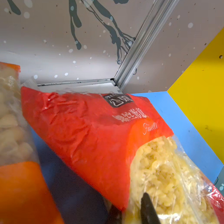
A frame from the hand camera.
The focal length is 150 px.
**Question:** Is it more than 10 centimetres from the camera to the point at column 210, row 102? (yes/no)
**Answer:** yes

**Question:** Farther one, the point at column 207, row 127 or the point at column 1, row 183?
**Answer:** point at column 207, row 127

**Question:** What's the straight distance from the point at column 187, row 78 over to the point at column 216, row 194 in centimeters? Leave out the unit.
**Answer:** 23.7

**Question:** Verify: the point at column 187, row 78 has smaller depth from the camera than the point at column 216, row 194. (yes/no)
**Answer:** no

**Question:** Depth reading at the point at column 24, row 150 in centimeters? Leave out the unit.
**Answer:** 10.0

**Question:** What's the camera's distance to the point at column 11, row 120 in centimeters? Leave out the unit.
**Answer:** 11.2

